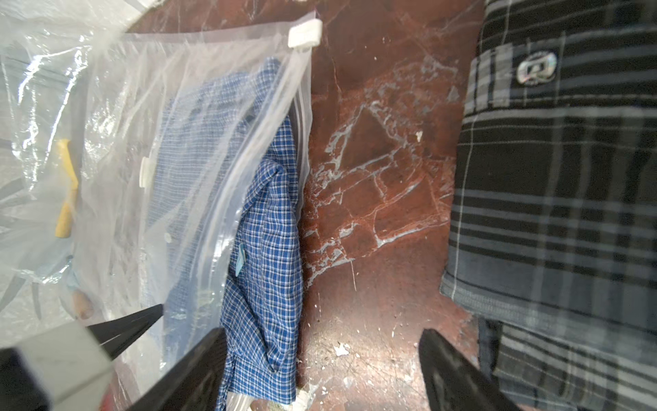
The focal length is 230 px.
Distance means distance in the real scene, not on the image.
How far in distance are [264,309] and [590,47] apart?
0.242 m

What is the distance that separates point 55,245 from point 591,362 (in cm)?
91.4

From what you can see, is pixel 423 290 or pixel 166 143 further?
pixel 166 143

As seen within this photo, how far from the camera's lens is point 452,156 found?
148 millimetres

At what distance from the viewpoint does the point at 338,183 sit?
0.190 m

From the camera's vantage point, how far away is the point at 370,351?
0.177 m

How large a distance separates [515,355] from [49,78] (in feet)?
3.117

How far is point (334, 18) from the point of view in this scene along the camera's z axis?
0.189 metres

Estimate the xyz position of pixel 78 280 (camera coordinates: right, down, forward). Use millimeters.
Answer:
(-584, 165, 551)

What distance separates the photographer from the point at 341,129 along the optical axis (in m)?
0.187

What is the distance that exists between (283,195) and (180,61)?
26.1cm

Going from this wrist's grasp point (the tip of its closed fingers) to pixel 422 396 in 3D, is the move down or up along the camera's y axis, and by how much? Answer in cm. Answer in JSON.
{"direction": "down", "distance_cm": 7.0}

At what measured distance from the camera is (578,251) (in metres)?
0.104

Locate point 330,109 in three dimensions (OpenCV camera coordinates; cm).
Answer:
(0.7, -7.5, 19.2)

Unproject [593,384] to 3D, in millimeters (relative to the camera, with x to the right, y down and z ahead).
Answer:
(121, 74, 103)

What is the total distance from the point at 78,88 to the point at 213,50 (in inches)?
20.51

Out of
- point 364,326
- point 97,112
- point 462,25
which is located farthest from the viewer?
point 97,112

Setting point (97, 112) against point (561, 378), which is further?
point (97, 112)

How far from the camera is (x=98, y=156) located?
47.1cm

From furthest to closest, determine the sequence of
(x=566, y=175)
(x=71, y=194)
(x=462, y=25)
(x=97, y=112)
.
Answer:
(x=71, y=194), (x=97, y=112), (x=462, y=25), (x=566, y=175)

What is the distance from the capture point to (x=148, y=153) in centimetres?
35.8

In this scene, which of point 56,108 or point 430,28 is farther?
point 56,108

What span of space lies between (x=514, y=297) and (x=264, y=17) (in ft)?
0.946

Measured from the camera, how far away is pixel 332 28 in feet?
0.623

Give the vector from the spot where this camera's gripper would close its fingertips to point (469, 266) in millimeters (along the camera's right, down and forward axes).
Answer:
(81, -20, 32)

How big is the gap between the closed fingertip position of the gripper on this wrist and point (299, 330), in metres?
0.134

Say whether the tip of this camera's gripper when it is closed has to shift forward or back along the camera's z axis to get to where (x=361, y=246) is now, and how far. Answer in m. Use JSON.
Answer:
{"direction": "forward", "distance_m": 0.085}
